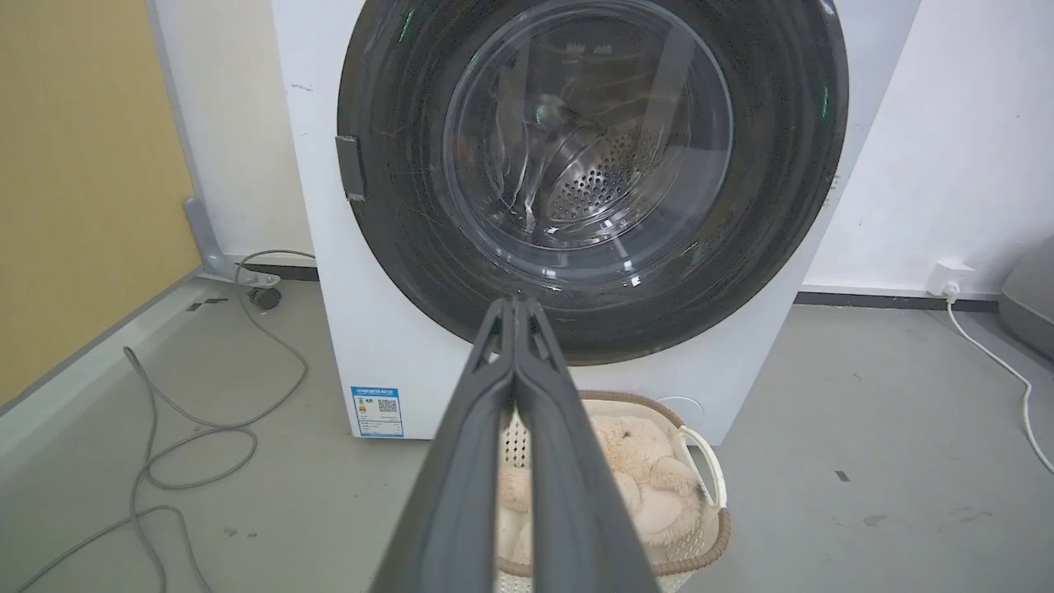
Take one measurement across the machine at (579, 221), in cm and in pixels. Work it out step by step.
Real span: about 61.2 cm
Opposite edges: (309, 221), (828, 221)
Span in pixels = 828 - 309 = 519 px
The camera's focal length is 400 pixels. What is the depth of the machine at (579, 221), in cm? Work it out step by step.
Depth = focal length * real span / span in pixels = 400 * 61.2 / 519 = 47.2 cm
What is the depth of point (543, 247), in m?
0.534
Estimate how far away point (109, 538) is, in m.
0.512
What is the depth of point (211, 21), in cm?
79.7
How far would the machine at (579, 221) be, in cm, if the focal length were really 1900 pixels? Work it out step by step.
Depth = focal length * real span / span in pixels = 1900 * 61.2 / 519 = 224.0 cm
